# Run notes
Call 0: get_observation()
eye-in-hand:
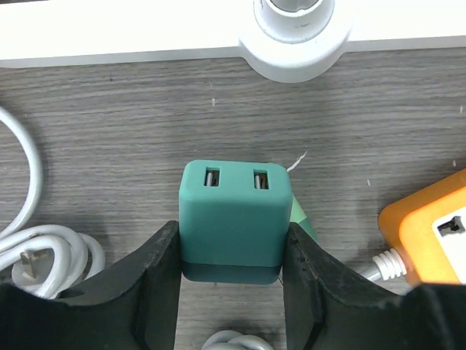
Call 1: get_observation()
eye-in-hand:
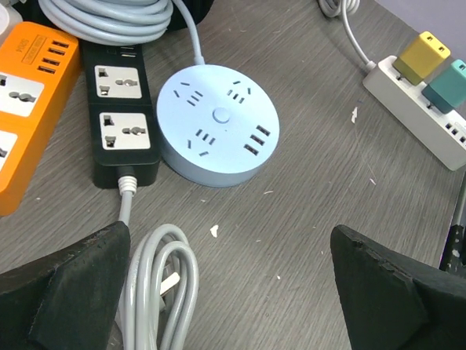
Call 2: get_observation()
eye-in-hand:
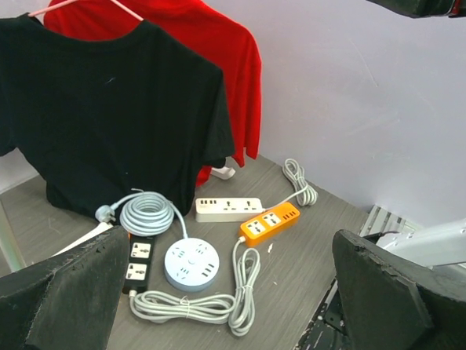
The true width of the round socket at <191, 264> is 108 mm.
